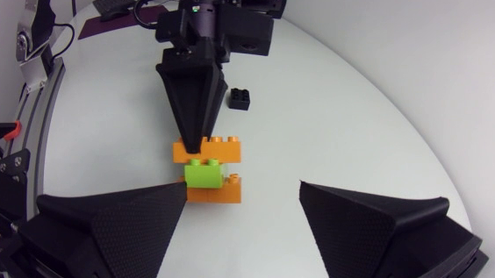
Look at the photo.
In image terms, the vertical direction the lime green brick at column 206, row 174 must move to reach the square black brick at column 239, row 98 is up.
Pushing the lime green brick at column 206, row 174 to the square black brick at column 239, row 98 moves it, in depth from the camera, farther
